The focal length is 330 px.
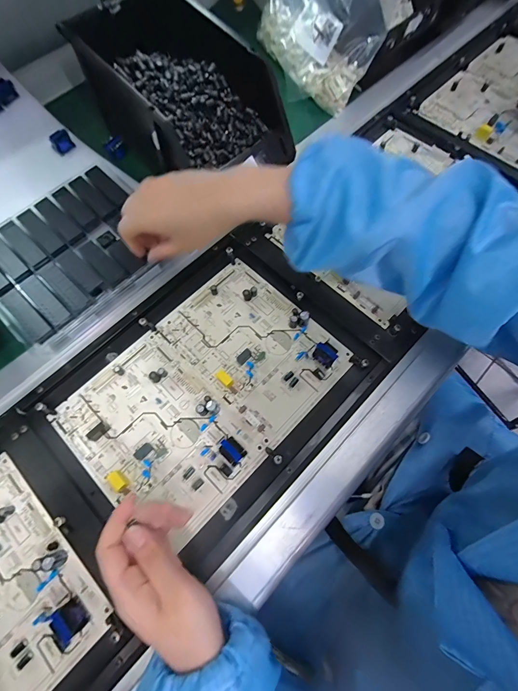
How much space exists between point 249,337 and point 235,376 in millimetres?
50

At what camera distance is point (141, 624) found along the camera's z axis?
8.83 inches

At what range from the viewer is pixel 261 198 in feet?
0.912

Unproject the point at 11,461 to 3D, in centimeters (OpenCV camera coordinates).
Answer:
(-25.8, 12.1, 34.8)

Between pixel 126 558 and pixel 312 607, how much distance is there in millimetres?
288

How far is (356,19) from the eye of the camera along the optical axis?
1.466 feet

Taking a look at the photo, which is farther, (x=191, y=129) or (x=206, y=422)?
(x=191, y=129)

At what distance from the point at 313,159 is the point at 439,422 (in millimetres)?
432

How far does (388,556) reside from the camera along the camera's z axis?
397 mm

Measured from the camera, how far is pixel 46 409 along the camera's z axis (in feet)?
1.171

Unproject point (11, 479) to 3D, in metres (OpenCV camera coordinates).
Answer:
(-0.253, 0.137, 0.341)

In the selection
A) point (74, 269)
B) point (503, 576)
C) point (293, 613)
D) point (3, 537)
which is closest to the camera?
point (503, 576)

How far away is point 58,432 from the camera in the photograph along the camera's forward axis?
35.6 centimetres

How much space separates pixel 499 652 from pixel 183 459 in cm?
27.2

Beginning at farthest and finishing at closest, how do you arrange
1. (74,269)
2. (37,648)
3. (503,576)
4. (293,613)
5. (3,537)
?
(293,613), (74,269), (3,537), (37,648), (503,576)

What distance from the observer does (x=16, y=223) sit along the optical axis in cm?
39.7

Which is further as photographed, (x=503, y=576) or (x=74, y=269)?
(x=74, y=269)

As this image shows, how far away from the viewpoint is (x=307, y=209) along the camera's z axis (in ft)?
0.878

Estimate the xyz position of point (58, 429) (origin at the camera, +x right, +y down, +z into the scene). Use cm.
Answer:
(-21.5, 9.0, 35.7)

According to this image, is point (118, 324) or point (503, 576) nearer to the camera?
point (503, 576)

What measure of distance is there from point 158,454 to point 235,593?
0.474 ft

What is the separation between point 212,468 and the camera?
1.121 ft

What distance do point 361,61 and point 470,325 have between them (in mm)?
440
